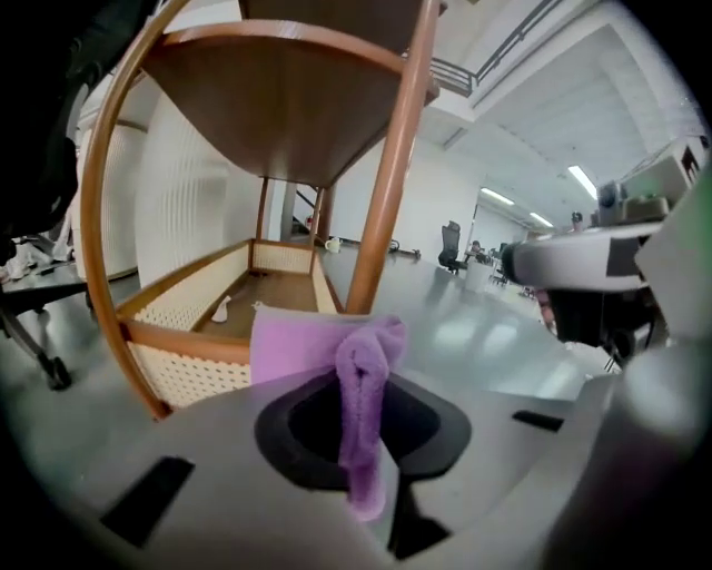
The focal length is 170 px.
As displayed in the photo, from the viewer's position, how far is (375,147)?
266.5 cm

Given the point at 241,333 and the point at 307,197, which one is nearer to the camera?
the point at 241,333

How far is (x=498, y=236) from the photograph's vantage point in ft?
15.90

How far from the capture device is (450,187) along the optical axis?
2.85 m

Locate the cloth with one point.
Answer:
(358, 369)

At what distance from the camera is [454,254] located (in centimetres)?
259.9

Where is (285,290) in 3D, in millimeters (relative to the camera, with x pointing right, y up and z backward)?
(-254, -17, -572)

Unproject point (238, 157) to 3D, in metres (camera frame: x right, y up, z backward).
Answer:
(-0.266, 0.290, -0.277)

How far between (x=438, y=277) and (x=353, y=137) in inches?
65.09

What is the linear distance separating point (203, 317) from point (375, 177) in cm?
340.6

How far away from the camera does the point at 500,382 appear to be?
36.2 centimetres

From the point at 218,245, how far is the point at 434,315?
0.90 m

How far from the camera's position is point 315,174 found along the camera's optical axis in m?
0.44

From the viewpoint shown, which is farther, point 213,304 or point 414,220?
point 414,220

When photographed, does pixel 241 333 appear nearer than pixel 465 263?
Yes

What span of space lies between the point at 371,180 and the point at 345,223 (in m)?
0.96

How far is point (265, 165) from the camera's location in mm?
354

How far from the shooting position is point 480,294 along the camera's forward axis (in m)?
1.28
